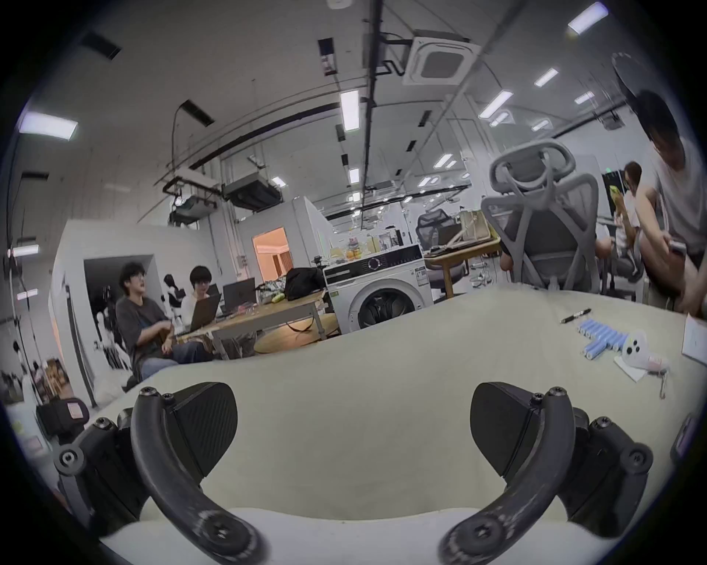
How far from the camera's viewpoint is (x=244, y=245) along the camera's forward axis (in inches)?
231.77

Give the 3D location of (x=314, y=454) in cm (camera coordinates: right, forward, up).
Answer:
(-6.4, 26.6, -28.4)

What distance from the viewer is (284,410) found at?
412 mm

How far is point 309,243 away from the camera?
19.842 ft

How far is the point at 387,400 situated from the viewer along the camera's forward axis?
37.1cm

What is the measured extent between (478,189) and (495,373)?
667.1 cm

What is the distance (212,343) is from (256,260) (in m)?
5.226

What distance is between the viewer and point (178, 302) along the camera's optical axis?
9.076 ft

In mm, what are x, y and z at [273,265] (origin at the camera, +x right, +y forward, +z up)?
(-2594, 6471, 554)

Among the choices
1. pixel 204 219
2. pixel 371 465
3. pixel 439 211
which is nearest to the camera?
pixel 371 465

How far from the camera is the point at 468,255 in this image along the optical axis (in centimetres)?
111.4

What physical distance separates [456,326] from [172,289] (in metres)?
4.058

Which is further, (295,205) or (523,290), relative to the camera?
(295,205)

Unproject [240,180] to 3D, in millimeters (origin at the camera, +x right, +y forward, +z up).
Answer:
(-2827, 4363, 2571)

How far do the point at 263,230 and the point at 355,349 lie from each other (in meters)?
6.163

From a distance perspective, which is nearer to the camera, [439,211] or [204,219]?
[439,211]

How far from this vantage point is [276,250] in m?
6.434

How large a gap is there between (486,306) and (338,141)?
23.955 ft

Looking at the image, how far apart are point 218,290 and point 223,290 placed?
15.372 feet

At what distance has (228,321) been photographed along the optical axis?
0.995 metres

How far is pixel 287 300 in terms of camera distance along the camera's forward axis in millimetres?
1216

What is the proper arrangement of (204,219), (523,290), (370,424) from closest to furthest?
(370,424)
(523,290)
(204,219)
